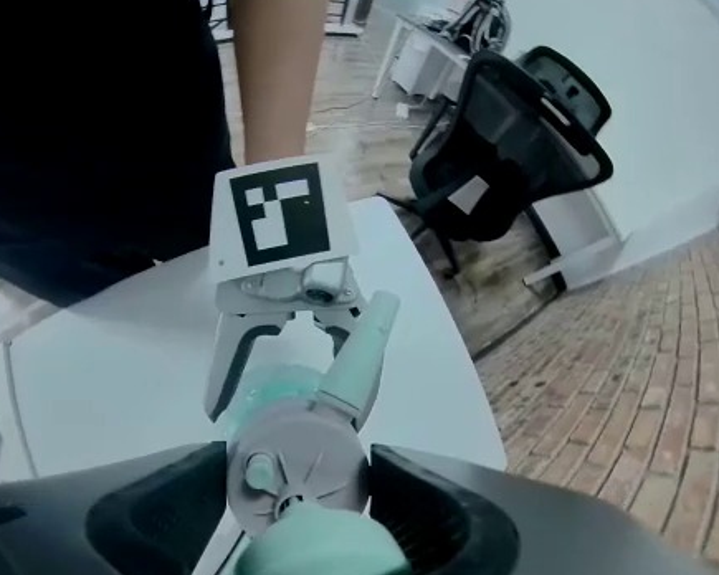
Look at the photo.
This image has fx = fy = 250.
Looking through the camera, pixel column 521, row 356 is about 100 centimetres away.
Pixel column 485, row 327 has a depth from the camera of 144 centimetres.
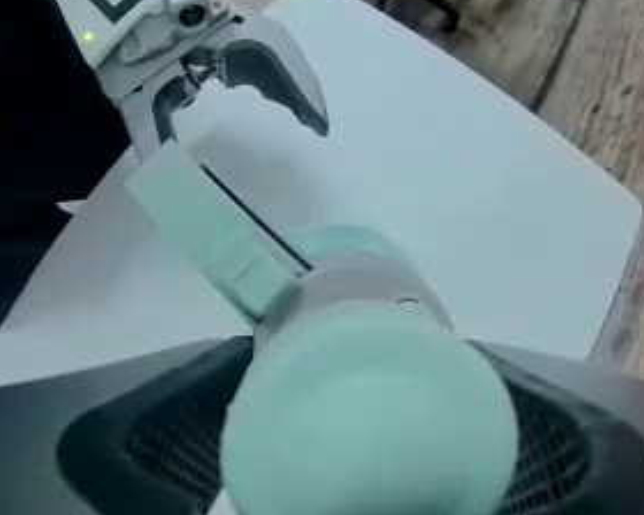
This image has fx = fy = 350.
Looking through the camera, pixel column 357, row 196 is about 37 centimetres away.
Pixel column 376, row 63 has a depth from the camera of 38 centimetres.
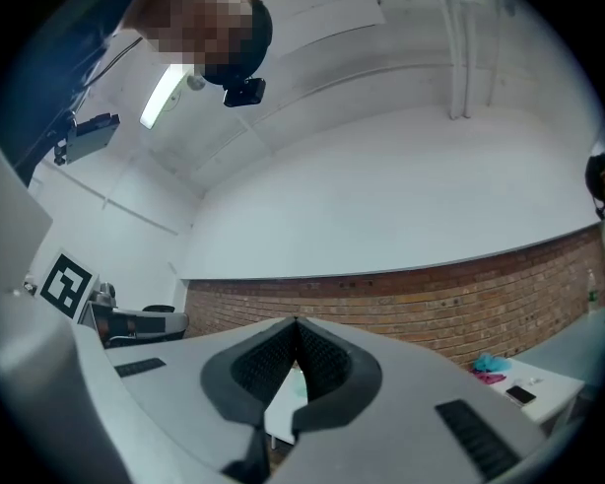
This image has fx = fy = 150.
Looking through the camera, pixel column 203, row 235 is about 191 centimetres away.
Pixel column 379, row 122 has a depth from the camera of 126 centimetres.
